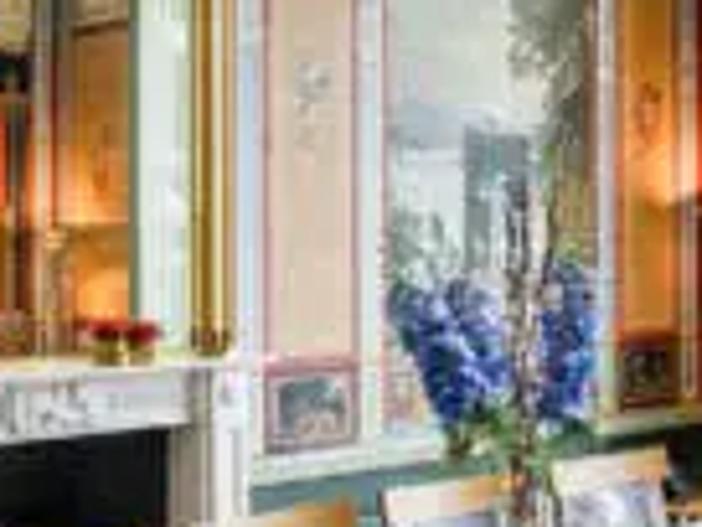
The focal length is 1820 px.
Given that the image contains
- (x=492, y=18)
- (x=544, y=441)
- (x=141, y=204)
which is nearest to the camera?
(x=544, y=441)

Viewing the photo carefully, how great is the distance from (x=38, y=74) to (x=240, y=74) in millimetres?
780

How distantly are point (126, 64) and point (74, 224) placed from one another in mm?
534

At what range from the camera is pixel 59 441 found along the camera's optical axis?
18.9 feet

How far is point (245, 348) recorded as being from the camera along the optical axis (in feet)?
20.1

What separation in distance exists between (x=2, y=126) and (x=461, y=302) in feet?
9.80

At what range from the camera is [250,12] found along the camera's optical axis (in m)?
6.08

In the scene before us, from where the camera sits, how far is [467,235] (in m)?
6.85

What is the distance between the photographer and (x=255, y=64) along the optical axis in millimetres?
6111

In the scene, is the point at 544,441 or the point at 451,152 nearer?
the point at 544,441

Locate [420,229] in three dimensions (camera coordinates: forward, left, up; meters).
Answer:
(6.68, -0.26, 0.13)

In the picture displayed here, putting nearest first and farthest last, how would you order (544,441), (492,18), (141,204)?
(544,441)
(141,204)
(492,18)

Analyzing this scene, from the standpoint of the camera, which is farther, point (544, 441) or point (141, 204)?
point (141, 204)

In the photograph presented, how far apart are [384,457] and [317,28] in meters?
1.55

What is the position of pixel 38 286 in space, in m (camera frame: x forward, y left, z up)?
(5.54, 0.94, -0.07)

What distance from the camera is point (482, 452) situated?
115 inches

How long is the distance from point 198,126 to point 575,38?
1.98 m

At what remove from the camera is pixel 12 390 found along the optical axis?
17.5 ft

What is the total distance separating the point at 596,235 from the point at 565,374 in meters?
4.53

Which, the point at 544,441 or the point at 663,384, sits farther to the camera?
the point at 663,384

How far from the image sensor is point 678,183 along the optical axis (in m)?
7.69

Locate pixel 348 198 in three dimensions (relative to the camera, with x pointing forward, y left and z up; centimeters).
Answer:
(644, 1, 23)

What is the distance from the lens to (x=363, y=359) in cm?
651
